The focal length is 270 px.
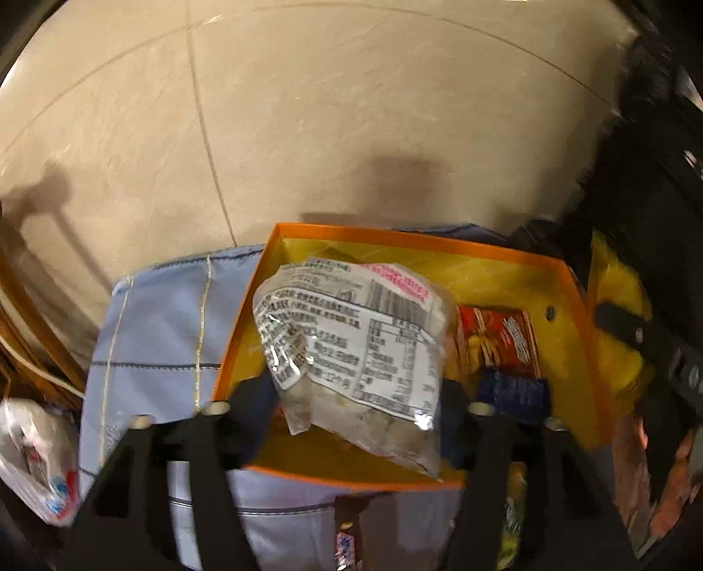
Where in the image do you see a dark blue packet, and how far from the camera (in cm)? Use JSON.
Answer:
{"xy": [514, 391], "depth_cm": 21.4}

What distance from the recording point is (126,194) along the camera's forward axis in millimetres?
245

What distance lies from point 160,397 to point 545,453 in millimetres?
330

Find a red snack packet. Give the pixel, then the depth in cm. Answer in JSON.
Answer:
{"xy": [501, 338], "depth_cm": 25.9}

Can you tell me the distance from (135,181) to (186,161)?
3.24 inches

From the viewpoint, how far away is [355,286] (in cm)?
9.3

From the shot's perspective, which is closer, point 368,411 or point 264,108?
point 368,411

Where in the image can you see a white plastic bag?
(35, 461)

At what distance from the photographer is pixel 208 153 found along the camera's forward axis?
241 millimetres

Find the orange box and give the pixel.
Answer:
(246, 308)

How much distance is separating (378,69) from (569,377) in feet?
1.21

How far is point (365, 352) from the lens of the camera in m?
0.08

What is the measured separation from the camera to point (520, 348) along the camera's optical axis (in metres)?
0.25

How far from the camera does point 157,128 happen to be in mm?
201

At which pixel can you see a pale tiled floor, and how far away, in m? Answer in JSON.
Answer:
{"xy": [308, 110], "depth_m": 0.228}

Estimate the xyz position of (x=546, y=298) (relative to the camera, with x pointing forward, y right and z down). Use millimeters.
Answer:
(258, 237, 11)

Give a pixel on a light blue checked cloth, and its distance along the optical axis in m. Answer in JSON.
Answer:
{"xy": [154, 352], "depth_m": 0.264}

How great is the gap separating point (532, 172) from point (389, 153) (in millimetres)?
222

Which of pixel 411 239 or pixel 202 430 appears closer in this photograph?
pixel 202 430

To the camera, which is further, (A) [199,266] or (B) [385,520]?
(A) [199,266]

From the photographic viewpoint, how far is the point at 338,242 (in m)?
0.26

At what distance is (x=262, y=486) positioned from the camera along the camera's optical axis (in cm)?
19.2

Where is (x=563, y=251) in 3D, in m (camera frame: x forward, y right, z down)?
(0.319, 0.335, -0.059)
